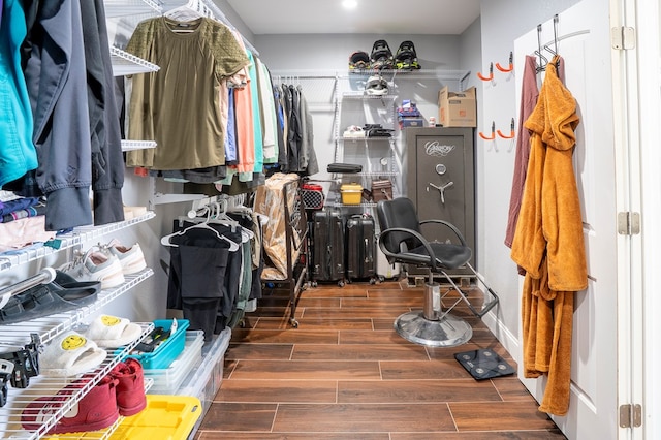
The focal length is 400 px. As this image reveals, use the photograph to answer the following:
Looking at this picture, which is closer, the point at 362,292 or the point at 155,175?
the point at 155,175

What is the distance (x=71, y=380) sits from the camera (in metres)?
1.16

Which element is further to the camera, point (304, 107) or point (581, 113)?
point (304, 107)

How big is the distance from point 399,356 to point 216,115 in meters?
1.87

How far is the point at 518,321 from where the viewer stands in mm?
2520

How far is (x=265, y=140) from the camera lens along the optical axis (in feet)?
7.53

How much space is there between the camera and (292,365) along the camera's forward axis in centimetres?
254

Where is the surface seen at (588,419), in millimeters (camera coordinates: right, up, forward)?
(1089, -845, 1689)

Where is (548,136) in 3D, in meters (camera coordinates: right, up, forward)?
(0.94, 0.36, 1.72)

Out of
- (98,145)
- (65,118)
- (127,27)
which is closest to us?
(65,118)

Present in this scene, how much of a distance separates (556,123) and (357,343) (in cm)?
188

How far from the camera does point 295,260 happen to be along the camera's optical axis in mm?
3629

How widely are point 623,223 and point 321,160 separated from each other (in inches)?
135

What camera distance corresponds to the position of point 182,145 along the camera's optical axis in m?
1.85

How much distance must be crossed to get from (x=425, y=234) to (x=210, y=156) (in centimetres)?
277

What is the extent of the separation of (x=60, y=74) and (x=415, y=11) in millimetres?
3750

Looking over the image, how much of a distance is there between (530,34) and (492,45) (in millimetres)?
986

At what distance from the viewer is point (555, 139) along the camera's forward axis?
1698 millimetres

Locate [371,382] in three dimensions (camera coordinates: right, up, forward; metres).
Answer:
(0.24, -0.95, 2.33)

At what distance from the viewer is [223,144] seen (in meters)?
1.86

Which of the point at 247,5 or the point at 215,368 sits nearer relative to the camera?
the point at 215,368

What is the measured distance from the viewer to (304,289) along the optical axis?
4.07m

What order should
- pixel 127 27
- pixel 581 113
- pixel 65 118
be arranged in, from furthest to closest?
1. pixel 127 27
2. pixel 581 113
3. pixel 65 118
